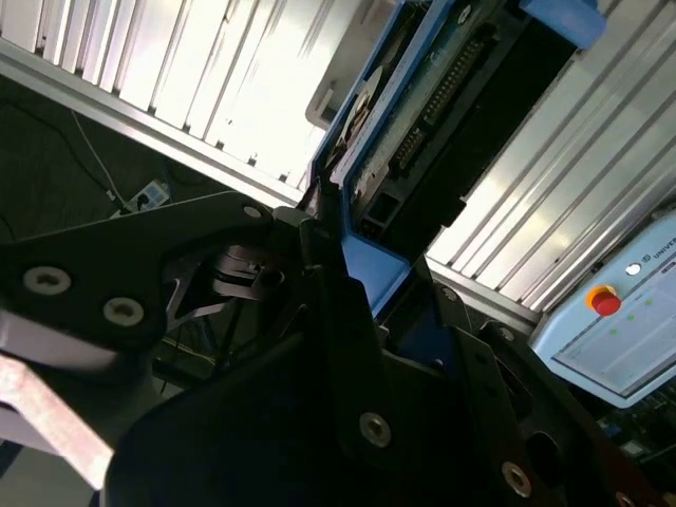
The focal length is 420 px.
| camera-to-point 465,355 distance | 9.3 cm |
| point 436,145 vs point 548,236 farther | point 548,236 |
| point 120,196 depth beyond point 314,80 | 97.0 cm |
